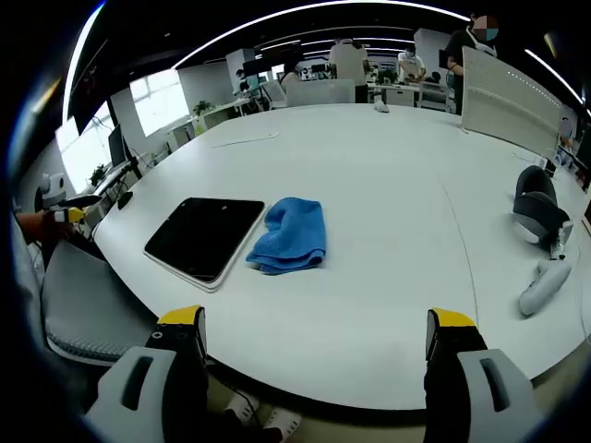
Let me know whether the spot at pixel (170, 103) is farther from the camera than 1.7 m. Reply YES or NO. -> YES
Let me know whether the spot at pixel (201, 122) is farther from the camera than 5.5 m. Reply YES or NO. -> NO
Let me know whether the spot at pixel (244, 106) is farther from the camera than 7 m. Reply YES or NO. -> NO
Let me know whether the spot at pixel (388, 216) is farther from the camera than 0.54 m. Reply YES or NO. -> NO
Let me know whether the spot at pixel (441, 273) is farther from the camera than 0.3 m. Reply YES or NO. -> NO
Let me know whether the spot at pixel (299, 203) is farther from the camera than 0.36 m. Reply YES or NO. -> NO
